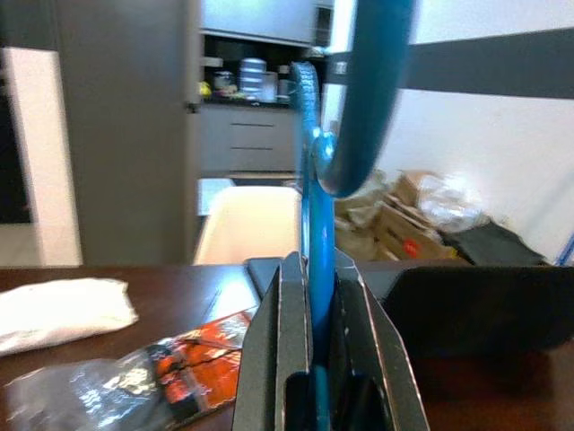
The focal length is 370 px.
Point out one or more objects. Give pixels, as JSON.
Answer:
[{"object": "hanger", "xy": [316, 180]}]

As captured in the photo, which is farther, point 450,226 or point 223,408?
point 450,226

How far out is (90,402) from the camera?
0.323m

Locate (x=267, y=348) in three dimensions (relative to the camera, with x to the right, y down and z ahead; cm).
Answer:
(-0.4, 2.6, 7.0)

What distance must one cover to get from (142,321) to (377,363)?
43.7 cm

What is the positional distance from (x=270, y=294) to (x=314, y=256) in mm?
14

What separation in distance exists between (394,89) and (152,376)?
0.375 metres

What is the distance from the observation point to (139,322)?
44.0cm

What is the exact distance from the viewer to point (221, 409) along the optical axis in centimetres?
33.8

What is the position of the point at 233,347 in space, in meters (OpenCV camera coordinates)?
(-0.062, 0.147, 0.404)

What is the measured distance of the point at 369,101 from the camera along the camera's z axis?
2.65 inches

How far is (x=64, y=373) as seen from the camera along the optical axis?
1.145ft

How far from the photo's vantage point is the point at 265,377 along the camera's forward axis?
0.215 ft

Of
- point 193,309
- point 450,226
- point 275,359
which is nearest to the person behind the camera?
point 275,359

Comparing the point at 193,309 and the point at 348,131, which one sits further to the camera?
the point at 193,309

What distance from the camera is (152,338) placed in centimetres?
41.8

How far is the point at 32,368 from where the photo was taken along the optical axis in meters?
0.359

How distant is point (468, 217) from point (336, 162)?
1.485 m
